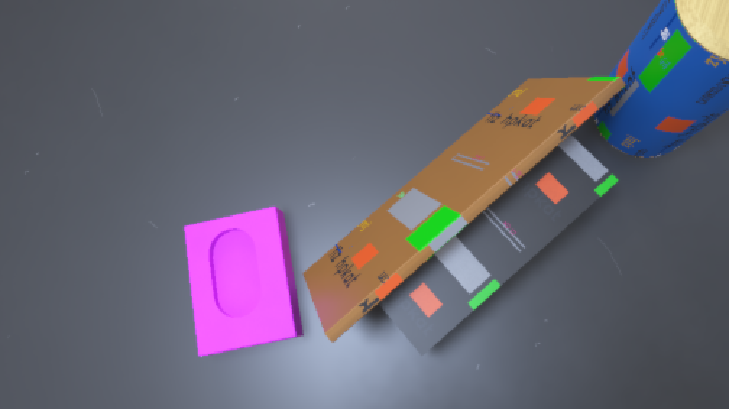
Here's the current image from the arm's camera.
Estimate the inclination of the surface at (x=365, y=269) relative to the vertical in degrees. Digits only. 29
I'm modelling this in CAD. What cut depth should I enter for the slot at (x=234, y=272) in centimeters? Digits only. 0.7
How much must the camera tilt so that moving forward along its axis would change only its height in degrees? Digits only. 13
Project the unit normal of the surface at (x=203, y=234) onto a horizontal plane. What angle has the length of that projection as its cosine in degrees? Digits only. 90
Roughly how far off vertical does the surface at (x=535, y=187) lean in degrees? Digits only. 90
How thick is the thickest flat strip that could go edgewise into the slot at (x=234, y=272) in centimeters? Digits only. 2.7
